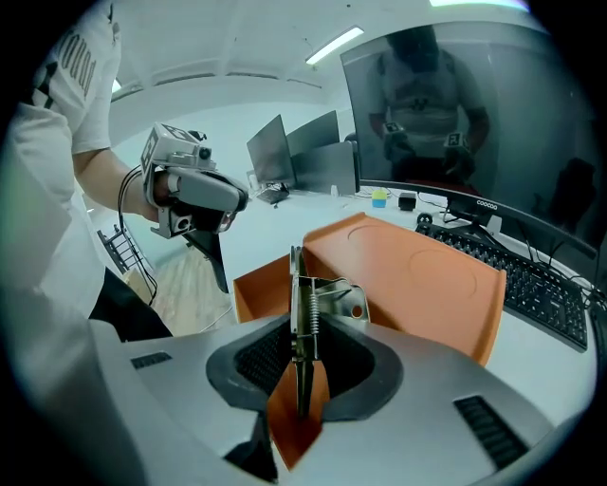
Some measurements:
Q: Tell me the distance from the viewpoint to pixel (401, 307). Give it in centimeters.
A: 10.4
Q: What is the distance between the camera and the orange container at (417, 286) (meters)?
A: 0.115
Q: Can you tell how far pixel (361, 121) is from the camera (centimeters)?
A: 27.6
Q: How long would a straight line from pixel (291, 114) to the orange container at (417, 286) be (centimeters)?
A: 411.4
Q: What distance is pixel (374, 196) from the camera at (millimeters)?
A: 408
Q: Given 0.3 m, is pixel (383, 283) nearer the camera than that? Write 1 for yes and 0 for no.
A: 1
